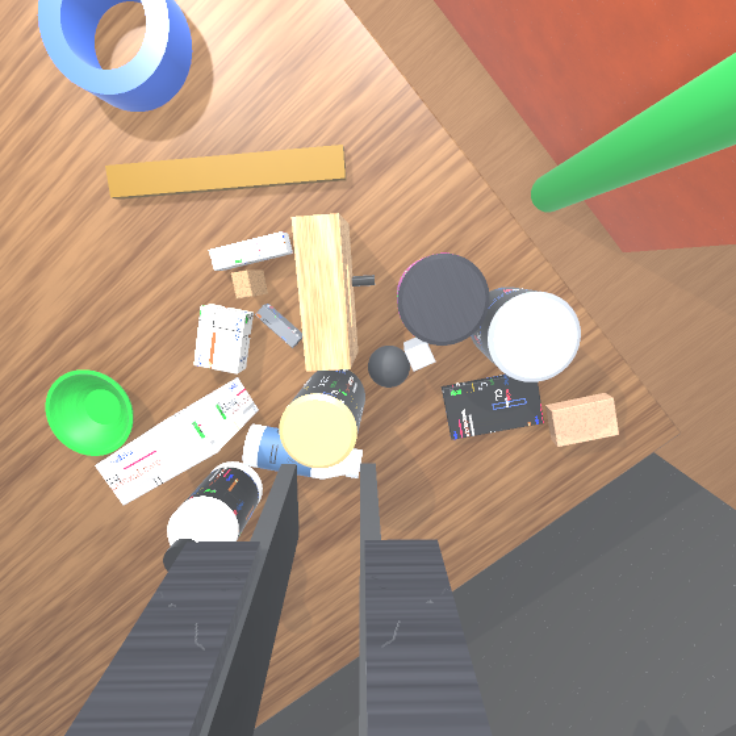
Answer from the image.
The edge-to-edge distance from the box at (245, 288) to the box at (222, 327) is 1.7 centimeters.
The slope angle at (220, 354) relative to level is 0 degrees.
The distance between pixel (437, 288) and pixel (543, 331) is 9.2 centimeters.
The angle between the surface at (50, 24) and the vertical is 90 degrees.
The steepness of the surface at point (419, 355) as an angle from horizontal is 1 degree.
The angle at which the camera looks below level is 78 degrees.
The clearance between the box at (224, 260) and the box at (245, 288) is 0.8 centimeters.
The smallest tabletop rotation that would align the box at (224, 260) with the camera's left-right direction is 13 degrees.
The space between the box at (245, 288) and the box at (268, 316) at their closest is 1.0 centimeters.
